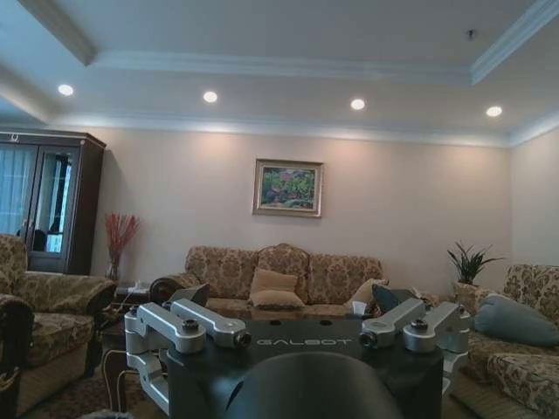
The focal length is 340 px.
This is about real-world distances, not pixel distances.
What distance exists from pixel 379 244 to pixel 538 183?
1.76 m

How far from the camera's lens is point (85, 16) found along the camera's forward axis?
2.60 metres

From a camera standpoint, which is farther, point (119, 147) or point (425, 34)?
point (119, 147)

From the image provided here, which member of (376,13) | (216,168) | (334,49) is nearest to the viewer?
(376,13)

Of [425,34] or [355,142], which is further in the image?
[355,142]

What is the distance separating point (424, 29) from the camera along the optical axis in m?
2.55

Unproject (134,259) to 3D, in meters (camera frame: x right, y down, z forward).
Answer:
(-1.598, 0.539, 3.884)

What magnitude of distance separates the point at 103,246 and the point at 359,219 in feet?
9.74

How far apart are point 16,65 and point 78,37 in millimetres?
856

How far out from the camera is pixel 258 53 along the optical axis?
117.81 inches

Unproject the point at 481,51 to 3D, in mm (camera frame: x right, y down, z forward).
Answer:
(1699, -1332, 2784)

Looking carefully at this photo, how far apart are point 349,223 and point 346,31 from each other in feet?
6.68

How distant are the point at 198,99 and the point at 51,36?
141.9cm

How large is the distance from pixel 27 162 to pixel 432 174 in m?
4.53

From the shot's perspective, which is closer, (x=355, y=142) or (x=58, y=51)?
(x=58, y=51)

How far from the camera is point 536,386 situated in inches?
60.55

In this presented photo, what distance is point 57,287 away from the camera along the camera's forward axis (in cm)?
240.3

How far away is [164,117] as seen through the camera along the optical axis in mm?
4119

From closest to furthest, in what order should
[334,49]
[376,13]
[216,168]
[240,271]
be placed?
[376,13] < [334,49] < [240,271] < [216,168]

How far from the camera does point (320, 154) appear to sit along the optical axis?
13.318ft

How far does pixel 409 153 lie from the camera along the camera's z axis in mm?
4057

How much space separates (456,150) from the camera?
160.04 inches

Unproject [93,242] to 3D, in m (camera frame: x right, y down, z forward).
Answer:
(-2.092, 0.342, 3.905)
